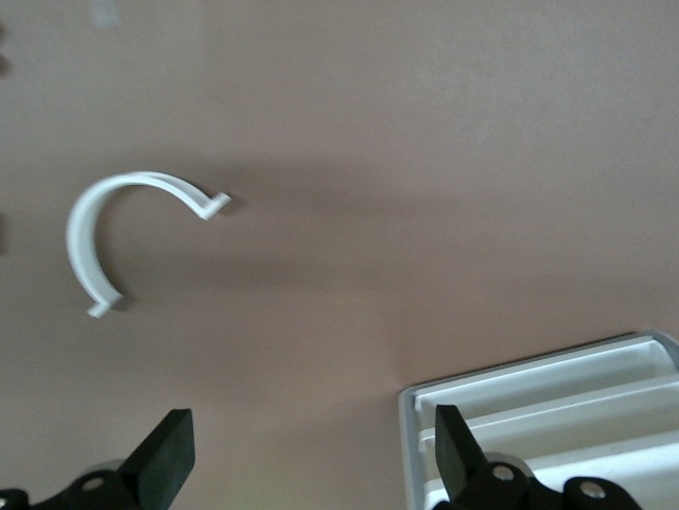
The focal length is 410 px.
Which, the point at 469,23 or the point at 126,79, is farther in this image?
the point at 126,79

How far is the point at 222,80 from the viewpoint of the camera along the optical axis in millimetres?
373

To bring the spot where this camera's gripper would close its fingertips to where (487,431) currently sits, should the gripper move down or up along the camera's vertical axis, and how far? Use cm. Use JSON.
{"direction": "down", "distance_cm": 9.8}

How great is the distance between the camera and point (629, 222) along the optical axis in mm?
394

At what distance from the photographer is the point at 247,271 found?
43.4 centimetres

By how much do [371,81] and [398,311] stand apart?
230 millimetres

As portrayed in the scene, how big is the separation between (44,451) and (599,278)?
70.3 centimetres

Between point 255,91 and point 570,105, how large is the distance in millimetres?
284

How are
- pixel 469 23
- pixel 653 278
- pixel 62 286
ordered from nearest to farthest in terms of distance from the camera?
1. pixel 469 23
2. pixel 653 278
3. pixel 62 286

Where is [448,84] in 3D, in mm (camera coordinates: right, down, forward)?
(94, -156, 364)

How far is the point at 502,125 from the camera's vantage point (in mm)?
373

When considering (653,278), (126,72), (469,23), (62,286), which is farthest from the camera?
(62,286)

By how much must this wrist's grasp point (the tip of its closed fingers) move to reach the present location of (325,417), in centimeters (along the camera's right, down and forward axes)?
(-1.1, 12.6, 32.8)

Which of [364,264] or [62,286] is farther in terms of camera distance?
[62,286]

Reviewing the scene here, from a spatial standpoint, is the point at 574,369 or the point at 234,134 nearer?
the point at 234,134

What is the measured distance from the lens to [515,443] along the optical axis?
372 millimetres

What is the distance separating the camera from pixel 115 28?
1.193ft

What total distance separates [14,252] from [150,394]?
0.714 feet

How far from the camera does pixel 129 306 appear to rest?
45.7cm

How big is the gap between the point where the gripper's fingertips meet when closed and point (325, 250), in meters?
0.267

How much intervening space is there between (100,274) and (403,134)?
34.8 cm

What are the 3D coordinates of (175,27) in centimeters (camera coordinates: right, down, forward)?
(-14.8, -20.6, 36.0)

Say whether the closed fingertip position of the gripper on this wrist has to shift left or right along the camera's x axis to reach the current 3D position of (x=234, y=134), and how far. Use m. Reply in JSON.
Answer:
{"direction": "left", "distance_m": 0.092}

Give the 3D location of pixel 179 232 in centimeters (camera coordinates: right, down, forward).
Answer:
(-16.8, -2.8, 42.4)

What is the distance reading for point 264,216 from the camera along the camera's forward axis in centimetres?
41.3

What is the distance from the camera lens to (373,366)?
46.5 cm

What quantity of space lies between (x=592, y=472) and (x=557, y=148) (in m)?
0.271
